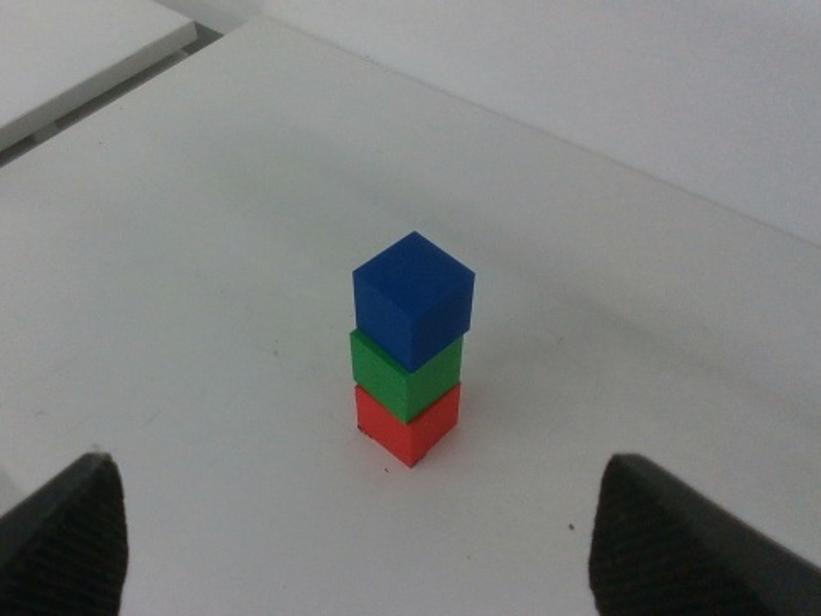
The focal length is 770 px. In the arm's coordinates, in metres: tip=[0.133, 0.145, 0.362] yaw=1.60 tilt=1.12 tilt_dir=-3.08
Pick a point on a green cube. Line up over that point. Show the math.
Green cube: at (406, 390)
Going straight down, the gripper lands: below the image
Gap right in the image ≈ 0.030 m
Gap up in the image ≈ 0.227 m
Image right, in the arm's axes = (cos(yaw), sin(yaw)) = (cos(1.60), sin(1.60)) = (-0.029, 1.000)
Image up, in the arm's axes = (-sin(yaw), cos(yaw)) = (-1.000, -0.029)
Move = gap right × image right + gap up × image up = 0.030 × (-0.029, 1.000) + 0.227 × (-1.000, -0.029) = (-0.228, 0.023) m
Target = tip + move = (0.133, 0.145) + (-0.228, 0.023) = (-0.095, 0.168) m
Length of the move = √((-0.228)² + 0.023²) = 0.229 m
Lined up before moving (within 0.02 m)? 0.229 ≥ 0.02, so no
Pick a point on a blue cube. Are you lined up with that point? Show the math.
Blue cube: at (413, 283)
Going straight down, the gripper lands: below the image
Gap right in the image ≈ 0.034 m
Gap up in the image ≈ 0.252 m
Image right, in the arm's axes = (cos(yaw), sin(yaw)) = (cos(1.60), sin(1.60)) = (-0.029, 1.000)
Image up, in the arm's axes = (-sin(yaw), cos(yaw)) = (-1.000, -0.029)
Move = gap right × image right + gap up × image up = 0.034 × (-0.029, 1.000) + 0.252 × (-1.000, -0.029) = (-0.253, 0.027) m
Target = tip + move = (0.133, 0.145) + (-0.253, 0.027) = (-0.120, 0.172) m
Length of the move = √((-0.253)² + 0.027²) = 0.254 m
Lined up (within 0.02 m)? 0.254 ≥ 0.02, so no
